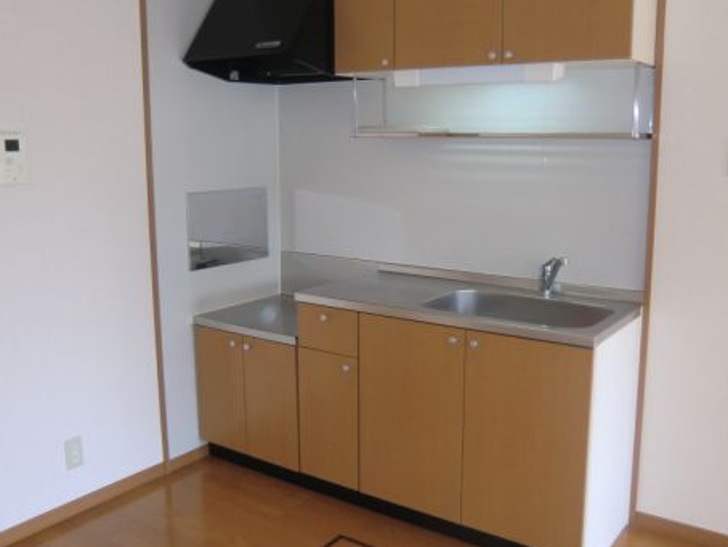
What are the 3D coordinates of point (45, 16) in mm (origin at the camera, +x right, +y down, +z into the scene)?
(-1164, -940, 2724)

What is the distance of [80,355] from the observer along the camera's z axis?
118 inches

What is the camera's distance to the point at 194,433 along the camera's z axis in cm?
351

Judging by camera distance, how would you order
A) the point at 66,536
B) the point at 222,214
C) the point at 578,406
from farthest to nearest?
the point at 222,214 → the point at 66,536 → the point at 578,406

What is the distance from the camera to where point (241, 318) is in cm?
341

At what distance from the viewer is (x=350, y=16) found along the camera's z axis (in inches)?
116

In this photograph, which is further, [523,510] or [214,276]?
[214,276]

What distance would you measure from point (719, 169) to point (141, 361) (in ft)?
7.98

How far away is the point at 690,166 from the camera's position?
2587 mm

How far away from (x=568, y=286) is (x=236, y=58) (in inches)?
64.6

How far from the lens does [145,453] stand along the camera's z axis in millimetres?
3297

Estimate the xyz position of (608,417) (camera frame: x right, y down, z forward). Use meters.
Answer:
(0.85, 0.50, 2.53)

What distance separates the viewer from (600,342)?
2.36m

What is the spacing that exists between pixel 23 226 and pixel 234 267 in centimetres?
109

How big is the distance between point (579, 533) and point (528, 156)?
4.71 feet

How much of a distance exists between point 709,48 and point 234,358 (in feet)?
7.40

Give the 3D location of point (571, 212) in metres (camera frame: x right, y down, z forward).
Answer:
(0.82, -0.24, 2.88)

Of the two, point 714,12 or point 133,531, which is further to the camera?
point 133,531

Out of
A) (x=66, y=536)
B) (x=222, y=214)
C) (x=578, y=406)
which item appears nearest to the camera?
(x=578, y=406)

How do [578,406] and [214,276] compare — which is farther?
[214,276]

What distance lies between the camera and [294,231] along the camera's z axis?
3.79 metres

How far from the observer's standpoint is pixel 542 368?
2455 millimetres

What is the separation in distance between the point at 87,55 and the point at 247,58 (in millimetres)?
613
